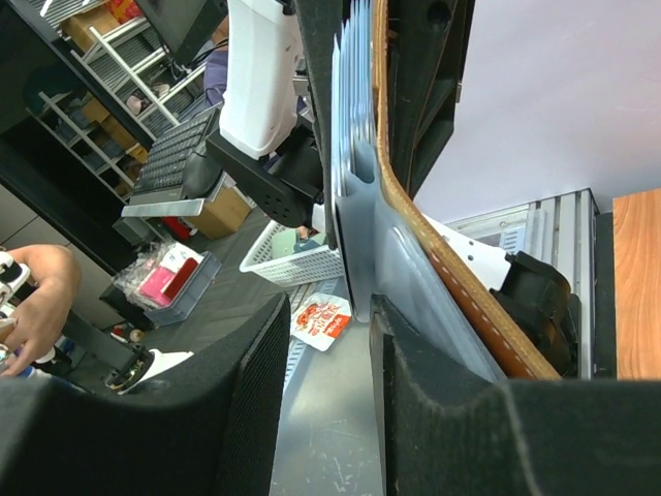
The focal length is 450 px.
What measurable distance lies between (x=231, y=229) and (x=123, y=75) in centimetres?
162.5

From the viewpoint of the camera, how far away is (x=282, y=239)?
100.3cm

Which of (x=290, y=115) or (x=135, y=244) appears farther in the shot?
(x=135, y=244)

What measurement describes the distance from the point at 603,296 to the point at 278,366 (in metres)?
0.53

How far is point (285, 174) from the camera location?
0.43 m

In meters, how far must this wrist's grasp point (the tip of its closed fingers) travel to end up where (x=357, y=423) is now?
0.50

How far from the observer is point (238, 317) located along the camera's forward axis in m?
2.94

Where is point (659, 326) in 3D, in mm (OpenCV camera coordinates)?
(342, 81, 443)

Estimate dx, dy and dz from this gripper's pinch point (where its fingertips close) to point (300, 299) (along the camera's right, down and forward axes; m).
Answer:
(-0.062, 0.087, 0.775)

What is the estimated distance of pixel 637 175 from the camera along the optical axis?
0.60m

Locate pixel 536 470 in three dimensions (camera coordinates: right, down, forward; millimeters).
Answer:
(14, 15, 30)

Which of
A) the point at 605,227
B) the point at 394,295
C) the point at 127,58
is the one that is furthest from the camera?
the point at 127,58

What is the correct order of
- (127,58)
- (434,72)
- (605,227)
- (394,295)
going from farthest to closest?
(127,58)
(605,227)
(434,72)
(394,295)

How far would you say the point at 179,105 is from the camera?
13.785ft

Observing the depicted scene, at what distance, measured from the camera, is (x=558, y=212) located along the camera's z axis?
654 millimetres

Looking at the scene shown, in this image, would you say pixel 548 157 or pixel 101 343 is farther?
pixel 101 343

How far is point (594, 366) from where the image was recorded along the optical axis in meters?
0.47

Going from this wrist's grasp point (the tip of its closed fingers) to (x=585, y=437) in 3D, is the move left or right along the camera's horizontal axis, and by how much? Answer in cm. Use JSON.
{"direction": "right", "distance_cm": 1.8}

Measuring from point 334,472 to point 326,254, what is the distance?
1.236 feet

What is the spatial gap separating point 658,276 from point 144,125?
4.36m

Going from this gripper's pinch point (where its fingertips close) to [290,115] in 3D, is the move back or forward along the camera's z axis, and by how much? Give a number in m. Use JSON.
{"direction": "forward", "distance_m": 0.246}

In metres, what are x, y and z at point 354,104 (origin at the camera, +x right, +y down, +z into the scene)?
(0.008, -0.045, 0.138)

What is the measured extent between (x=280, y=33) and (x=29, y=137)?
184.66 inches

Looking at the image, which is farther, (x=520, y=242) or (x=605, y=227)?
(x=520, y=242)

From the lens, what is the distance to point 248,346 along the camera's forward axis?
0.319 feet

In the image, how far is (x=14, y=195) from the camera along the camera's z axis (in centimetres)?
357.8

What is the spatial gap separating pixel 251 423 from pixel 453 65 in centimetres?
15.7
